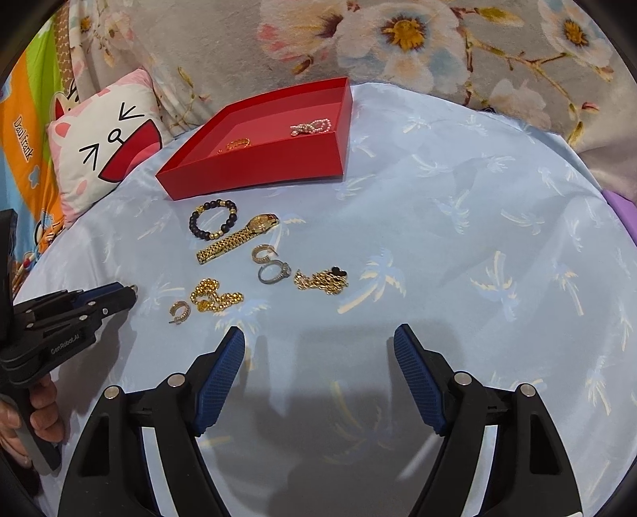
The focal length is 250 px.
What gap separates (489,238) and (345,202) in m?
0.132

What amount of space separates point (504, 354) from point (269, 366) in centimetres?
14.1

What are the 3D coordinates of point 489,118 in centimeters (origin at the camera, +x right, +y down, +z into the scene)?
(25.2, -22.3, 25.0)

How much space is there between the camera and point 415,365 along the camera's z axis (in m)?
0.089

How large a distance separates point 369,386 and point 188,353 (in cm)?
11.6

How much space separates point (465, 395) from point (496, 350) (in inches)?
3.03

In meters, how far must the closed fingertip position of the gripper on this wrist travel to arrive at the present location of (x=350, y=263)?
0.063

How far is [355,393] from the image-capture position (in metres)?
0.115

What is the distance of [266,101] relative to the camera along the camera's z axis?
375 millimetres

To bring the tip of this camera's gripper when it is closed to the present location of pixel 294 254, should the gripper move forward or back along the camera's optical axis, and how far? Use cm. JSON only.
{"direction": "forward", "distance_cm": 5.8}

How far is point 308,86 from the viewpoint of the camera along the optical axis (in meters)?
0.343

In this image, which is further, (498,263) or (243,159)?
(243,159)

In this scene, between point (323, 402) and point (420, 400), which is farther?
point (323, 402)

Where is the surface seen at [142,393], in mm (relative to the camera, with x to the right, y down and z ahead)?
(-65, 46, 64)

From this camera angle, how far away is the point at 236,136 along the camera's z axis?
370 millimetres

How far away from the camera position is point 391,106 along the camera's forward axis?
301mm

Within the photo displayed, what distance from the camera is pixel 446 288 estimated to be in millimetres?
147

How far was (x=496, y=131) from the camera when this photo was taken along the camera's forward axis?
234 mm

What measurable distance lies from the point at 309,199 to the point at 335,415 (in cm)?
18.9

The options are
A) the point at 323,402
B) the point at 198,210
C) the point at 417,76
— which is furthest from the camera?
the point at 417,76

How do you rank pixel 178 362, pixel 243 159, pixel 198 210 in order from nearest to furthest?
pixel 178 362, pixel 243 159, pixel 198 210

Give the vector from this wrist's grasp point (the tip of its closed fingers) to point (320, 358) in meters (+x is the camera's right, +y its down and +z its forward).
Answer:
(-0.001, 0.014, 0.002)

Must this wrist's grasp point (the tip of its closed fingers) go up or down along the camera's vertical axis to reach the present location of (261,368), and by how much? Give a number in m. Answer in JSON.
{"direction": "down", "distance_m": 0.022}

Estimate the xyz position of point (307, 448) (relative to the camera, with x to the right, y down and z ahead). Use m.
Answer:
(-0.006, 0.090, 0.098)

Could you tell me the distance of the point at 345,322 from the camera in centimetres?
14.4

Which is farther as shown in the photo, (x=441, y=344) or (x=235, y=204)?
(x=235, y=204)

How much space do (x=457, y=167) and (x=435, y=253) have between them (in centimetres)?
13.3
